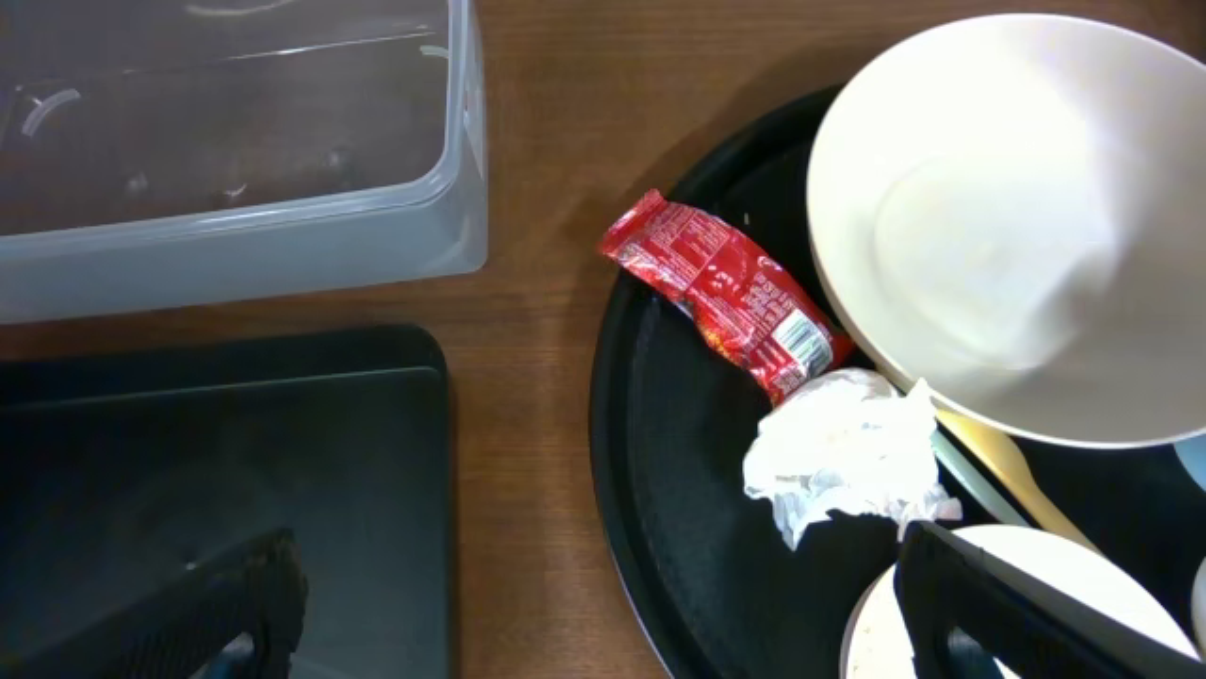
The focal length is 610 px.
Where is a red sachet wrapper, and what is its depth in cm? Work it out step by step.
Pixel: (764, 327)
Edge pixels: (698, 326), (764, 251)
Apparent size = √((764 - 698)² + (326 - 251)²) = 100 px
Real size ≈ 4.5 cm
Depth = focal length · real size / apparent size = 610 · 4.5 / 100 = 27.4 cm
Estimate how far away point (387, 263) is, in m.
0.288
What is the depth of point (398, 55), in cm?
36.7
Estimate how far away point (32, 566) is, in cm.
28.3
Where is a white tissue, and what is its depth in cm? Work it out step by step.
Pixel: (839, 455)
Edge pixels: (744, 487), (930, 438)
Apparent size = √((930 - 744)² + (487 - 438)²) = 192 px
Real size ≈ 7.8 cm
Depth = focal length · real size / apparent size = 610 · 7.8 / 192 = 24.8 cm
